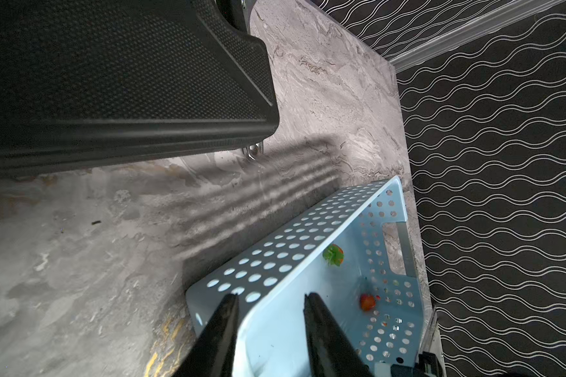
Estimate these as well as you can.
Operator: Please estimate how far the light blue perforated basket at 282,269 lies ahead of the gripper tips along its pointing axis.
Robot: 4.8 cm
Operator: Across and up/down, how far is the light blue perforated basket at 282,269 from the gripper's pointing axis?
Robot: 0.5 cm to the right, 2.7 cm down
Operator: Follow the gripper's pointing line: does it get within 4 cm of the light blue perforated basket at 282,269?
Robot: yes
